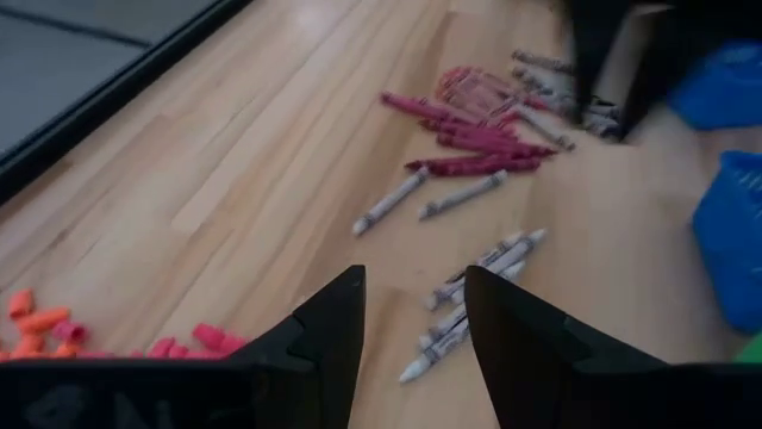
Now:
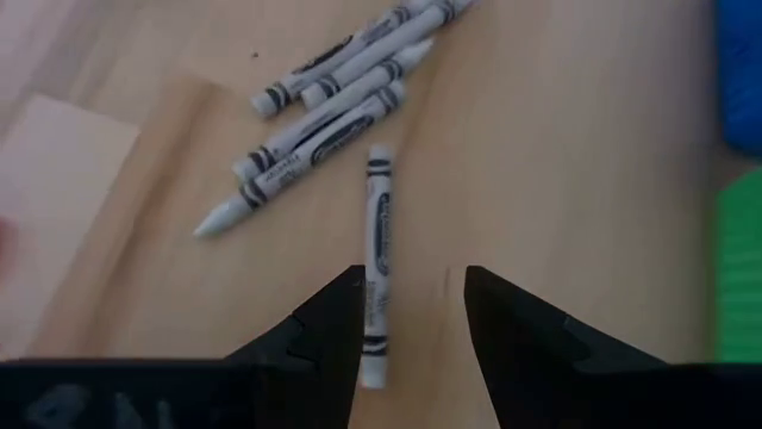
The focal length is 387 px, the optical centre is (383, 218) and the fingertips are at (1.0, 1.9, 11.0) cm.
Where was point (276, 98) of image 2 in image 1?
[438, 296]
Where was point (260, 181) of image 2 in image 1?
[435, 348]
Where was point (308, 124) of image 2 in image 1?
[460, 313]
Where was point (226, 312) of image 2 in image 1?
out of view
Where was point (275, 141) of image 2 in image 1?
[441, 322]
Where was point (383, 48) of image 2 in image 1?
[496, 267]
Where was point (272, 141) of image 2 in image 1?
[439, 322]
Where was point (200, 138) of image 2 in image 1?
[395, 321]
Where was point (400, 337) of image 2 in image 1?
out of view
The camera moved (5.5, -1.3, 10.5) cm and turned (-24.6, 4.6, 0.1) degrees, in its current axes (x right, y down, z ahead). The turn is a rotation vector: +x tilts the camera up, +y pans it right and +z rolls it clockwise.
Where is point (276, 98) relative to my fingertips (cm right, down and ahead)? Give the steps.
In image 1: (438, 296)
Lens distortion: small
Without the rotation = (438, 296) rotated by (24.6, -4.6, -0.1) degrees = (406, 127)
Disparity in x = 406 − 276 = 130 px
Pixels from centre = 406 − 383 = 23 px
Depth = (focal length × move right − pixels from centre × move ahead) ÷ disparity = (387 × 5.5 − 23 × 10.5) ÷ 130 = (2128.5 − 241.5) ÷ 130 = 1887 ÷ 130 = 14.5 cm
Right of the camera = (x − centre x) × depth ÷ focal length = (276 − 383) × 14.5 ÷ 387 = -4.0 cm
Down from the camera = (y − centre y) × depth ÷ focal length = (98 − 218) × 14.5 ÷ 387 = -4.5 cm
From the fingertips = (right, down, depth) − fingertips = (-4.0, -4.5, 14.5) − (1.0, 1.9, 11.0) = (-5.0, -6.4, 3.5) cm
Between the fingers? no
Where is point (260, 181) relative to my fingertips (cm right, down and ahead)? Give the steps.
In image 1: (435, 348)
Lens distortion: small
Without the rotation = (435, 348) rotated by (24.6, -4.6, -0.1) degrees = (402, 177)
Disparity in x = 402 − 260 = 142 px
Pixels from centre = 402 − 383 = 19 px
Depth = (focal length × move right − pixels from centre × move ahead) ÷ disparity = (387 × 5.5 − 19 × 10.5) ÷ 142 = (2128.5 − 199.5) ÷ 142 = 1929 ÷ 142 = 13.6 cm
Right of the camera = (x − centre x) × depth ÷ focal length = (260 − 383) × 13.6 ÷ 387 = -4.3 cm
Down from the camera = (y − centre y) × depth ÷ focal length = (181 − 218) × 13.6 ÷ 387 = -1.3 cm
From the fingertips = (right, down, depth) − fingertips = (-4.3, -1.3, 13.6) − (1.0, 1.9, 11.0) = (-5.3, -3.2, 2.6) cm
Between the fingers? no
